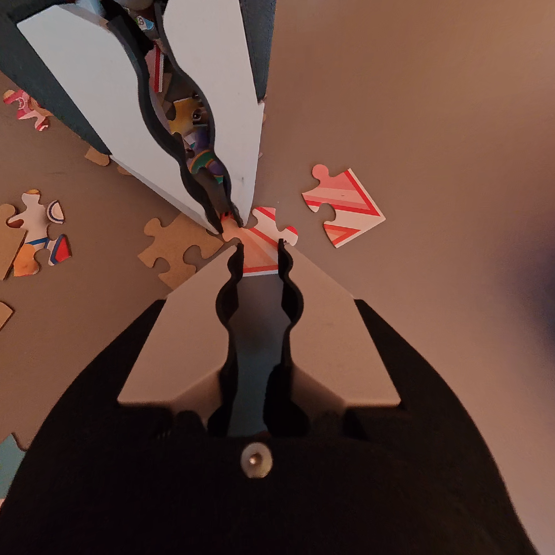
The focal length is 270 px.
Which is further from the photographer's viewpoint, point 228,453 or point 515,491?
point 515,491

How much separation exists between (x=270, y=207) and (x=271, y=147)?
0.04m

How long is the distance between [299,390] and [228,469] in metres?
0.03

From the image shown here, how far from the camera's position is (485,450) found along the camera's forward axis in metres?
0.06

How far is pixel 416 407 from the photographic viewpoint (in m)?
0.07

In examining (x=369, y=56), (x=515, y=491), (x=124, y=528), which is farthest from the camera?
(x=369, y=56)

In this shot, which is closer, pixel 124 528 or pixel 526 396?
pixel 124 528

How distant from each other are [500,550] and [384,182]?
157mm

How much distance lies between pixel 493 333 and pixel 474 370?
22 millimetres

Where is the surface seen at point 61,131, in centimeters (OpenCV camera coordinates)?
(-14.1, -9.5, 16.4)

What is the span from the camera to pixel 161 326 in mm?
80

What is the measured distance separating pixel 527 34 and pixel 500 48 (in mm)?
20

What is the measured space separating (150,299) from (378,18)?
0.23 metres

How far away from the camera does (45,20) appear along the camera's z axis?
0.07 metres

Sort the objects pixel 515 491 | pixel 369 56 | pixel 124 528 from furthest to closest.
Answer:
pixel 369 56 → pixel 515 491 → pixel 124 528

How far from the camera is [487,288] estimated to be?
15.5cm

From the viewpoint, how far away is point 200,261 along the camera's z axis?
15.4cm

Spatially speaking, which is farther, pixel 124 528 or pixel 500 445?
pixel 500 445

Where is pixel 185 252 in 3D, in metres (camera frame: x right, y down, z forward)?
(-0.055, -0.015, 0.154)

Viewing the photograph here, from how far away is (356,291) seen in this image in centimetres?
15.3

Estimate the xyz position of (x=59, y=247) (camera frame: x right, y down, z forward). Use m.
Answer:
(-0.130, -0.018, 0.151)

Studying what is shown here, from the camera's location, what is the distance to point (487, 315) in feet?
0.50

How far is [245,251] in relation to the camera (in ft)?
0.51
